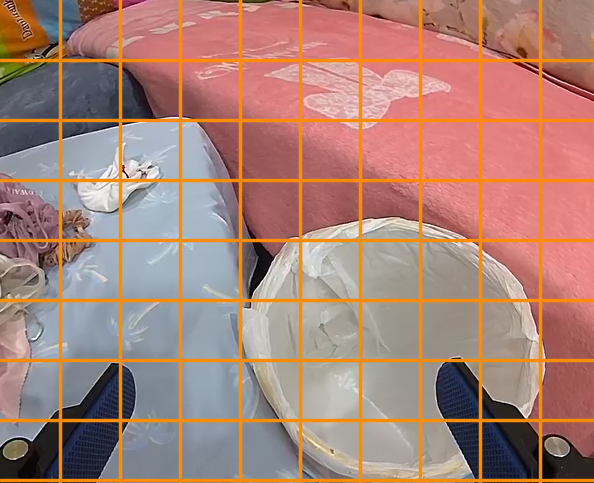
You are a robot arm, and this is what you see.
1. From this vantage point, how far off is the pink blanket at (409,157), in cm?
I'd estimate 42.1 centimeters.
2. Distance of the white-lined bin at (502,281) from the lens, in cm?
Maybe 32.3 centimeters.
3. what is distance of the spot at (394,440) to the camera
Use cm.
Roughly 36.7 centimeters from the viewpoint.
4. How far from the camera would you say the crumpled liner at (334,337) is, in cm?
Approximately 46.4 centimeters.
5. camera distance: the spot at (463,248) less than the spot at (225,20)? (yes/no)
Yes.
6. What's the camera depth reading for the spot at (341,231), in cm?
Roughly 35.8 centimeters from the viewpoint.
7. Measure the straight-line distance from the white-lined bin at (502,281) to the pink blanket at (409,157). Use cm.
About 17.7 centimeters.
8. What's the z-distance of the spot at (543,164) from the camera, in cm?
Looks like 43.4 centimeters.
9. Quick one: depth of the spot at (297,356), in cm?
About 42.7 centimeters from the camera.
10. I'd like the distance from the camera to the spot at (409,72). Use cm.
The spot at (409,72) sits about 62.1 centimeters away.
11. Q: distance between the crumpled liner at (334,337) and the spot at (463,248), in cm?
19.5 centimeters or so.
